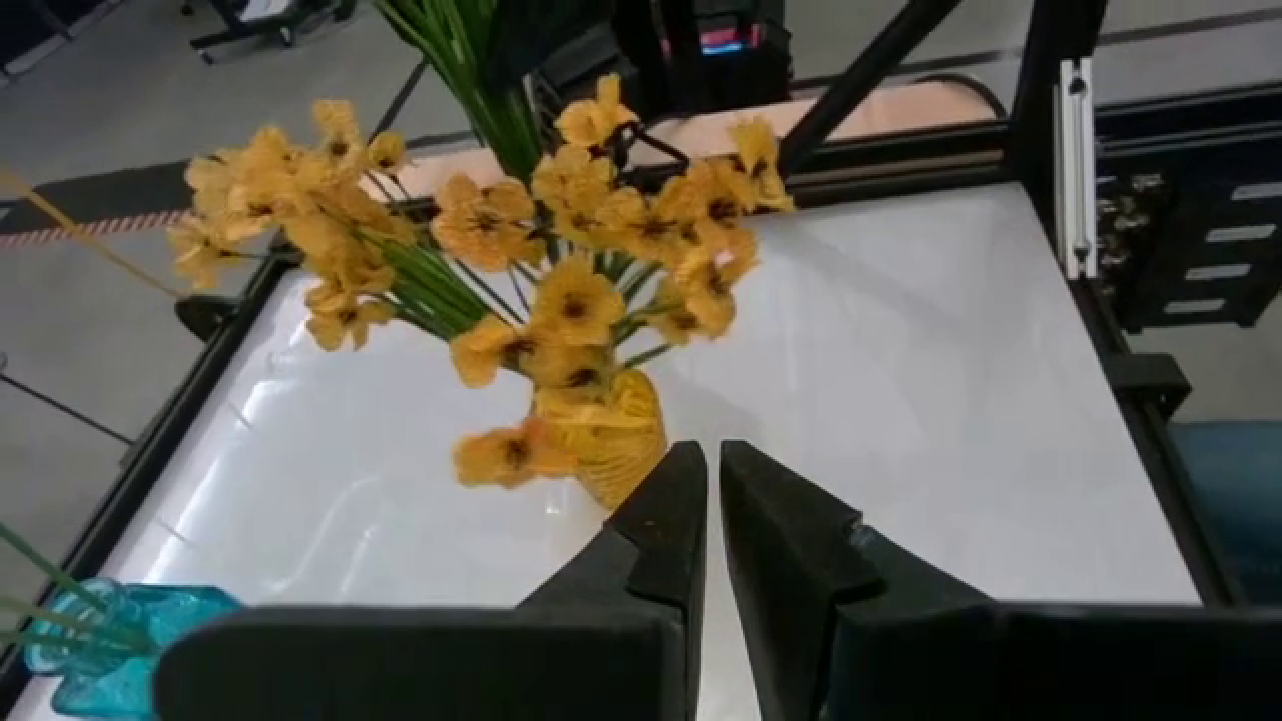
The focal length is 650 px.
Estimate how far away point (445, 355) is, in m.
0.558
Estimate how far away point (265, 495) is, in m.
0.505
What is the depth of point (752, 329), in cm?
49.9
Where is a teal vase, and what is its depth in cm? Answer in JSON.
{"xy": [145, 617], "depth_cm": 33.3}
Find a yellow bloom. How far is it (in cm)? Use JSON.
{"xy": [575, 311], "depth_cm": 22.8}
